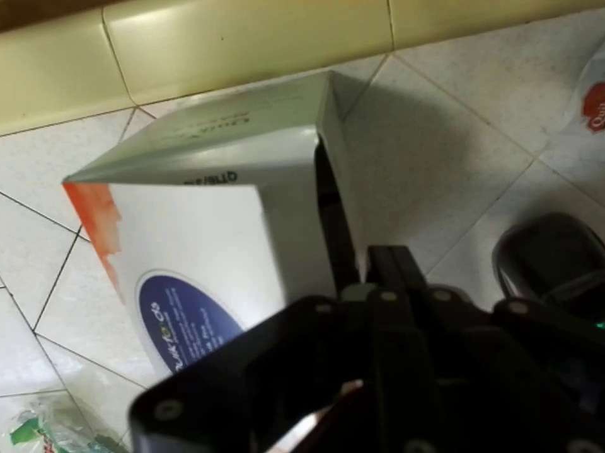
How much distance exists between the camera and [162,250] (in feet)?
0.52

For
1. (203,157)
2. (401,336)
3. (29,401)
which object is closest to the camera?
(401,336)

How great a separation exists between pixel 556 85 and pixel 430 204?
96 mm

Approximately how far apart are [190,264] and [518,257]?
0.20 m

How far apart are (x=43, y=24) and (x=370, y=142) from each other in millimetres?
200

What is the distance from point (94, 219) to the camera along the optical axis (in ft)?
0.53

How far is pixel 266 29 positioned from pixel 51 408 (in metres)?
0.37

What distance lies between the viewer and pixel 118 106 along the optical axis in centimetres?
27.9

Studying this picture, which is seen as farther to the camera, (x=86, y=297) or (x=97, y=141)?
(x=86, y=297)

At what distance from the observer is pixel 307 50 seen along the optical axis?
25.6 cm

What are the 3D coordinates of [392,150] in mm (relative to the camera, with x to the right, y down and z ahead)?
(55, -46, 281)

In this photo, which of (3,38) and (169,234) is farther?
(3,38)

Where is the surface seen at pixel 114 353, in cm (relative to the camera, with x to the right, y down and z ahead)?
(-15.4, 10.4, 37.7)

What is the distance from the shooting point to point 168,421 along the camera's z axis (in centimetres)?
8.2

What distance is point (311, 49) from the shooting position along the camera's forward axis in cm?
25.6

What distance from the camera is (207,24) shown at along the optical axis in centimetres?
25.3

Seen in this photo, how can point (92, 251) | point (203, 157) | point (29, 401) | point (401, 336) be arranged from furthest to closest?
point (29, 401), point (92, 251), point (203, 157), point (401, 336)

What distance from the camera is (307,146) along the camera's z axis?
145mm

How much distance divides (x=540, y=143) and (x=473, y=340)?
0.21m

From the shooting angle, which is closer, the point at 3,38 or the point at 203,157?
the point at 203,157

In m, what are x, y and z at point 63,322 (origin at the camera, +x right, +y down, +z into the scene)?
(-0.189, 0.076, 0.367)

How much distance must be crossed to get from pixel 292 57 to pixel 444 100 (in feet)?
0.29

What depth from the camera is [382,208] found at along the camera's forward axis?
0.982 feet
